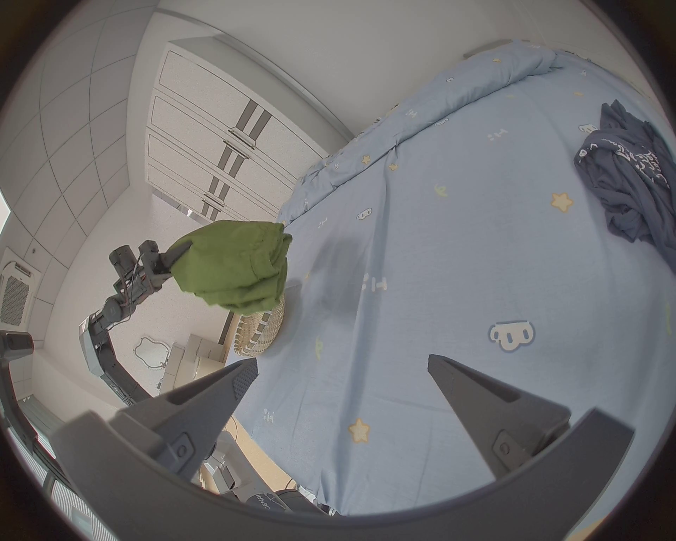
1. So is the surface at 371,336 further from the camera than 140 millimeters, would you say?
Yes
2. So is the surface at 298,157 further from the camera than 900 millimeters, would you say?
Yes
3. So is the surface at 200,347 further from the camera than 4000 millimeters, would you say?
No
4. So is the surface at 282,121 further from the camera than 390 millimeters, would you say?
Yes
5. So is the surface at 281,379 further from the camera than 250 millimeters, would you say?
Yes
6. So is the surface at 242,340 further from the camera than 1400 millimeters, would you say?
No
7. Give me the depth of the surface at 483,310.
183 millimeters
